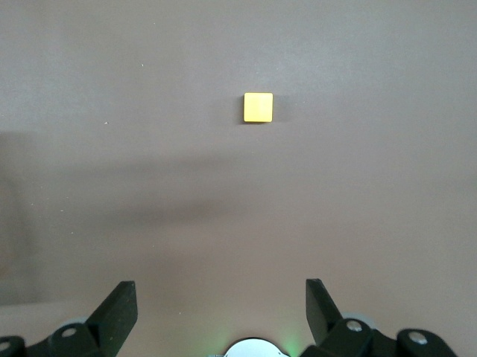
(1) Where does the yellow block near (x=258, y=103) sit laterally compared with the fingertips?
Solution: 4.8cm to the right.
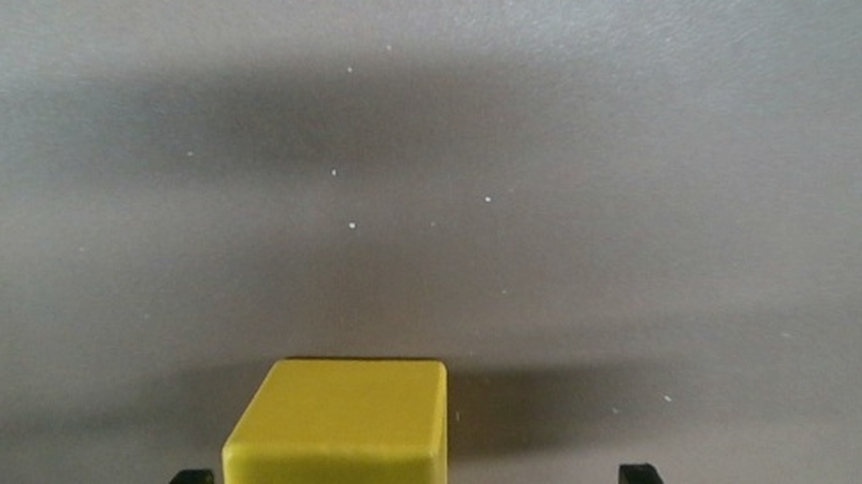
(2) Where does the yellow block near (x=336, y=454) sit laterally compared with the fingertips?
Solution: 2.0cm to the left.
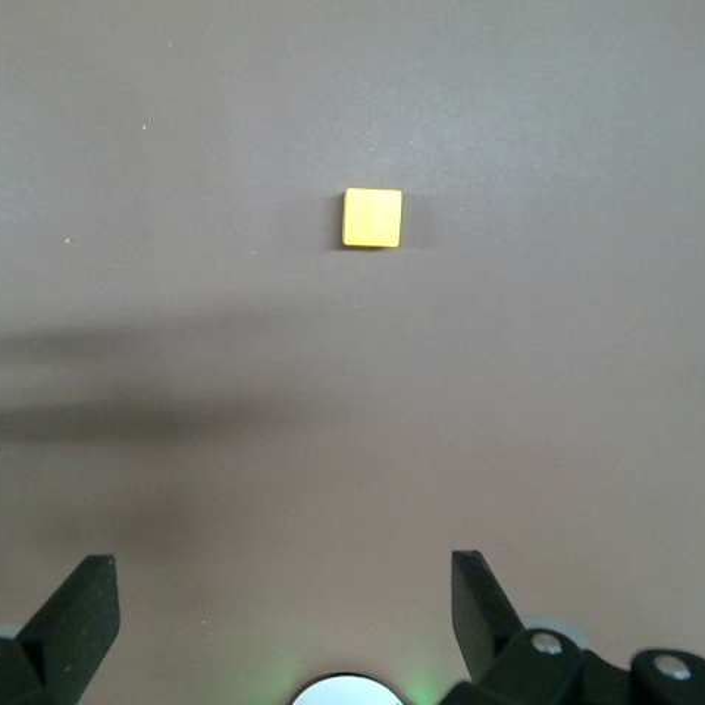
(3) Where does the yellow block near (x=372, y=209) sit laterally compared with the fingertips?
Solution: 5.9cm to the right.
